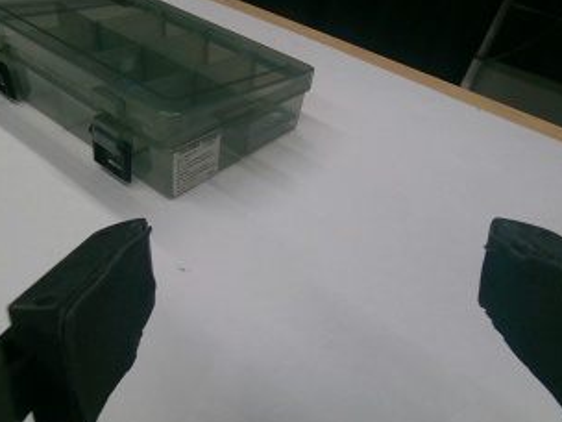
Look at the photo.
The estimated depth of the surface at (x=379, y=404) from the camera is 15.4 centimeters.
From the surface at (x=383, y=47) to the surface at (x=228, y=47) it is 198.4 centimeters.
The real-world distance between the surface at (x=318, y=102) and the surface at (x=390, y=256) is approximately 17.2 centimeters.
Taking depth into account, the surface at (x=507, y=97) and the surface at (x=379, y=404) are 170.7 centimeters apart.
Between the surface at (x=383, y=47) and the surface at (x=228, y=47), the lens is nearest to the surface at (x=228, y=47).
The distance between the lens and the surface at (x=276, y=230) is 21.7 centimeters.
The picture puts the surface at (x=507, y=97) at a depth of 155.0 centimeters.
